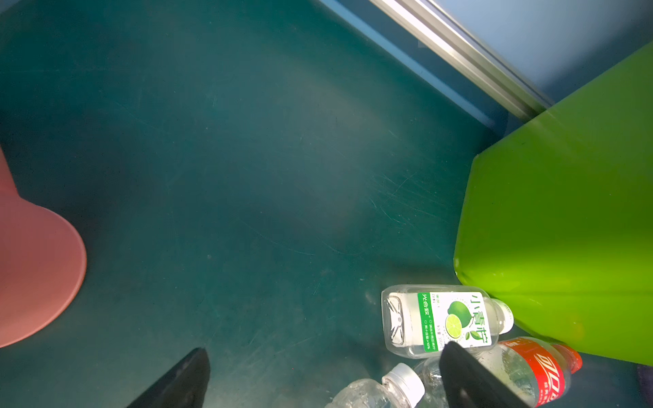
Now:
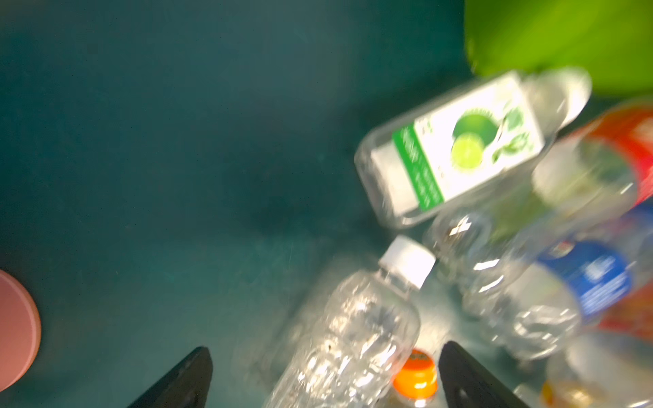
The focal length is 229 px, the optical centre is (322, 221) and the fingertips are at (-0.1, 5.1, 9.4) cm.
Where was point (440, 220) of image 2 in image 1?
[428, 363]
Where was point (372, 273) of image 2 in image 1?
[379, 383]
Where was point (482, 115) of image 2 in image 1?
[463, 307]
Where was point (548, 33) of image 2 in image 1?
[498, 282]
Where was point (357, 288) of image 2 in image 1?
[370, 391]
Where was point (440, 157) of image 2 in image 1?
[440, 321]
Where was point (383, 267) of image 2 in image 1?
[388, 381]
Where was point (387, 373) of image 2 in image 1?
out of view
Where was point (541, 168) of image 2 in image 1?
[489, 356]
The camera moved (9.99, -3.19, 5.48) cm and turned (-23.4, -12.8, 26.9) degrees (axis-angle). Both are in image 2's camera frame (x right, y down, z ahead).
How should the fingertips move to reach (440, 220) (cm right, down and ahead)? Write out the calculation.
Match in image 1: (428, 363)
Lens distortion: small
Without the rotation = (428, 363) rotated by (23.4, 12.8, -26.9) degrees = (516, 195)
Shift in x = 516 - 440 = 76 px
Pixels from centre = 516 - 322 = 194 px
Depth = (focal length × move right - pixels from centre × move ahead) / shift = (229 × 9.99 - 194 × 5.48) / 76 = (2287.71 - 1063.12) / 76 = 1224.59 / 76 = 16.1 cm
Right of the camera = (x - centre x) × depth / focal length = (440 - 322) × 16.1 / 229 = 8.3 cm
Down from the camera = (y - centre y) × depth / focal length = (220 - 221) × 16.1 / 229 = -0.1 cm
Offset = (right, down, depth) - fingertips = (8.3, -0.1, 16.1) - (-0.1, 5.1, 9.4) = (8.4, -5.2, 6.7) cm
Between the fingers? no
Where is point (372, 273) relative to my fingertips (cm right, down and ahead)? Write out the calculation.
Match in image 1: (379, 383)
Lens distortion: small
Without the rotation = (379, 383) rotated by (23.4, 12.8, -26.9) degrees = (468, 231)
Shift in x = 468 - 372 = 96 px
Pixels from centre = 468 - 322 = 146 px
Depth = (focal length × move right - pixels from centre × move ahead) / shift = (229 × 9.99 - 146 × 5.48) / 96 = (2287.71 - 800.08) / 96 = 1487.63 / 96 = 15.5 cm
Right of the camera ≈ 3.4 cm
Down from the camera ≈ 3.3 cm
Offset = (right, down, depth) - fingertips = (3.4, 3.3, 15.5) - (-0.1, 5.1, 9.4) = (3.5, -1.8, 6.1) cm
Between the fingers? no
